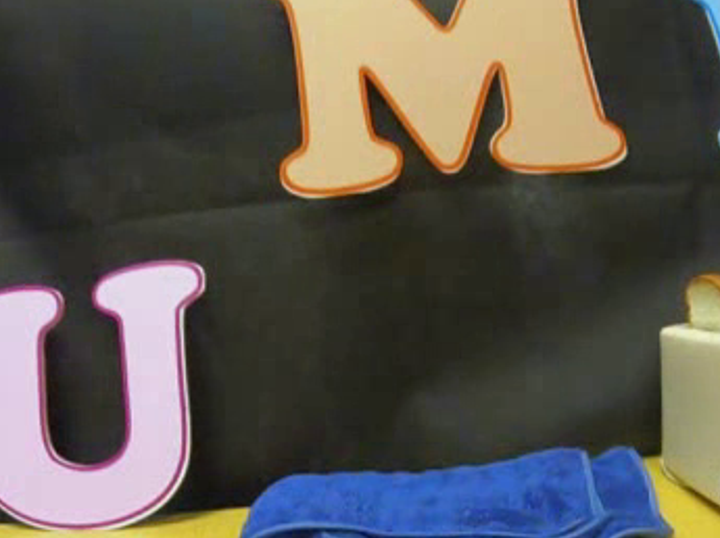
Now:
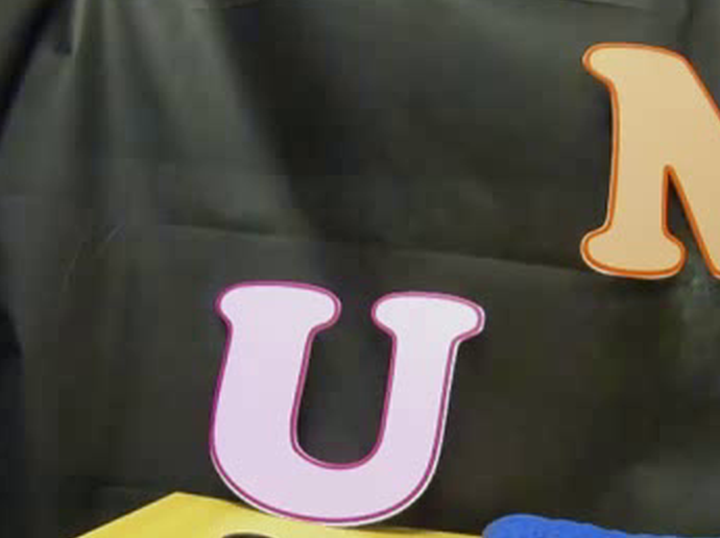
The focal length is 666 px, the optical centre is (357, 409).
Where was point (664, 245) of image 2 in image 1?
[375, 151]
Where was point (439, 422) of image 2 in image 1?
[182, 396]
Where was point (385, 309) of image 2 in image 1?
[104, 291]
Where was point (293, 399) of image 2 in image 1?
[39, 406]
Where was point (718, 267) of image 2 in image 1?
[445, 161]
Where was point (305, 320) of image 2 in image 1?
[32, 322]
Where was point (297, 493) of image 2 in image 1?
[66, 502]
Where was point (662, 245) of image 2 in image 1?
[372, 151]
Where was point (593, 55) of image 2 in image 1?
out of view
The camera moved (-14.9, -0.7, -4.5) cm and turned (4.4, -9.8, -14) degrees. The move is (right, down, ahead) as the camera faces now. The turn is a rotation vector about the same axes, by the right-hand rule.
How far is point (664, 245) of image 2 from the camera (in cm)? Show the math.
Match in image 1: (375, 151)
Lens distortion: too large to triangulate
Depth by eye: about 64.5 cm
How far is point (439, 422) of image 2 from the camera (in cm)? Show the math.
Match in image 1: (182, 396)
Lens distortion: small
Corrected for the turn = (182, 396) rotated by (-4.4, 9.8, 14) degrees = (301, 419)
Parallax in x = 301 - 439 = -138 px
Pixels from centre = 301 - 357 = -56 px
Depth = (focal length * move right - pixels from centre * move ahead) / parallax = (666 * (-14.9) - (-56) * (-4.5)) / (-138) = (-9923.4 - 252) / (-138) = -10175.4 / (-138) = 73.7 cm
